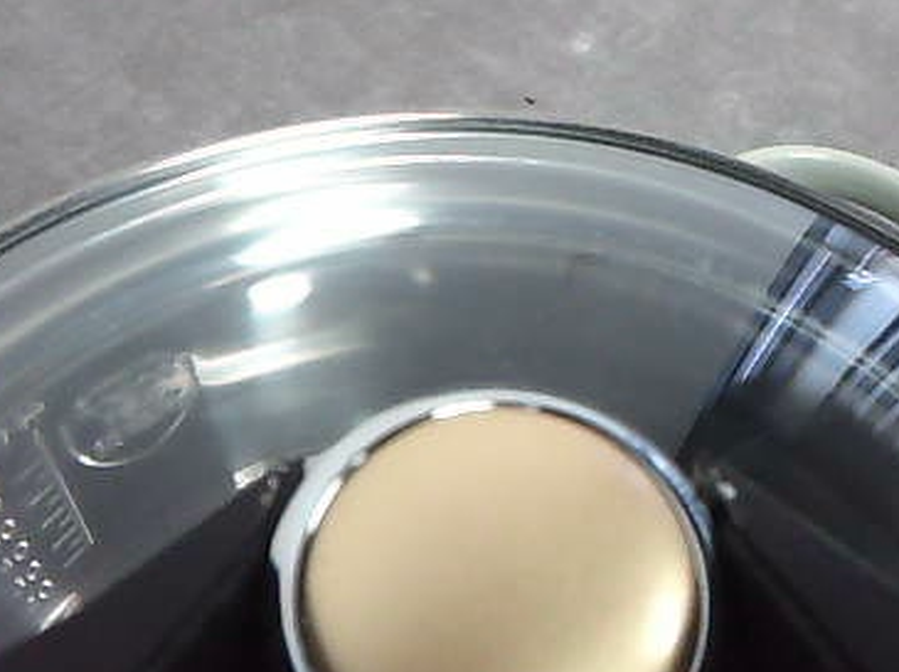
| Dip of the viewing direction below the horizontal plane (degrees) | 56 |
